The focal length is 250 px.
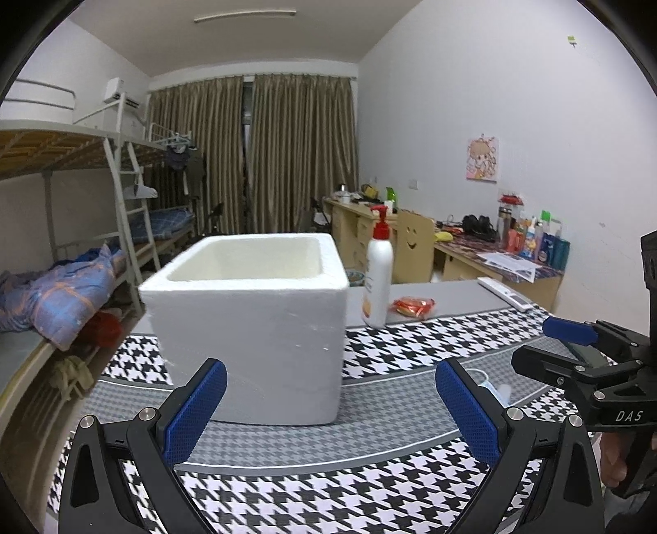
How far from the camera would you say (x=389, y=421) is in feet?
0.808

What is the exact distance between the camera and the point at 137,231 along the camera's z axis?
93.24 inches

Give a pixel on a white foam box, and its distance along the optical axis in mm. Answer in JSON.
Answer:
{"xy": [251, 329], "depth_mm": 184}

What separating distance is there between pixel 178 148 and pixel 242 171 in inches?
47.66

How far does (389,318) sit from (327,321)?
0.963ft

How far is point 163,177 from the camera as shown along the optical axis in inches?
117.66

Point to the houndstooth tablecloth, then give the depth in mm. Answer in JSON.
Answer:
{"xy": [370, 501], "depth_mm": 158}

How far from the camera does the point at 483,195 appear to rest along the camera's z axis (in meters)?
1.376

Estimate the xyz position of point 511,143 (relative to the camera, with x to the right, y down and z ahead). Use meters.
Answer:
(1.067, -0.835, 1.023)

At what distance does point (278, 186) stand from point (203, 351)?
3723mm

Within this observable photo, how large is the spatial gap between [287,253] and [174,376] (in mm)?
206

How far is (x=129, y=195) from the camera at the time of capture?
1.420 metres

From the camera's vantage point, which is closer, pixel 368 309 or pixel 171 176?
pixel 368 309

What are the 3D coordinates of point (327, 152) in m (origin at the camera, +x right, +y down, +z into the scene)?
(-0.046, -2.032, 3.483)

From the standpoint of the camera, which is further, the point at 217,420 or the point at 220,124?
the point at 220,124

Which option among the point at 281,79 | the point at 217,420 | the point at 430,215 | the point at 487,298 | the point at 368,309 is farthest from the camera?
the point at 281,79

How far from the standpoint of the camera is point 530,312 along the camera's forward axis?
0.471 m

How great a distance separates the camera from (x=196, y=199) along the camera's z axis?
317.4cm

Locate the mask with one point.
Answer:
[495, 394]

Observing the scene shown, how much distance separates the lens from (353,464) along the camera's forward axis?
7.77 inches
